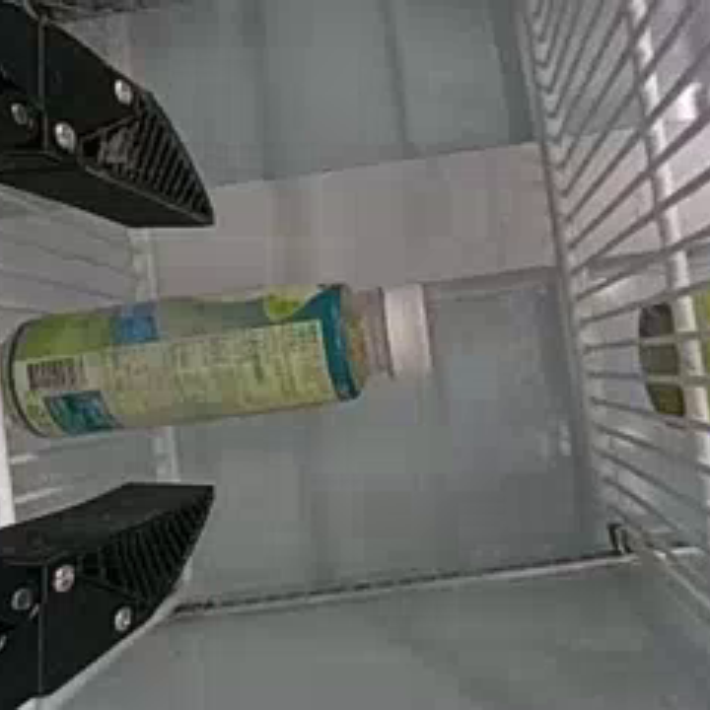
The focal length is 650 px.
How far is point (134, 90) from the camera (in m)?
0.16
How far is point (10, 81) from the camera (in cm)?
11.9
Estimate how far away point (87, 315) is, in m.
0.28
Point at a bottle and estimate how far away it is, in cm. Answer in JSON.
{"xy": [170, 362], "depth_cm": 26.6}
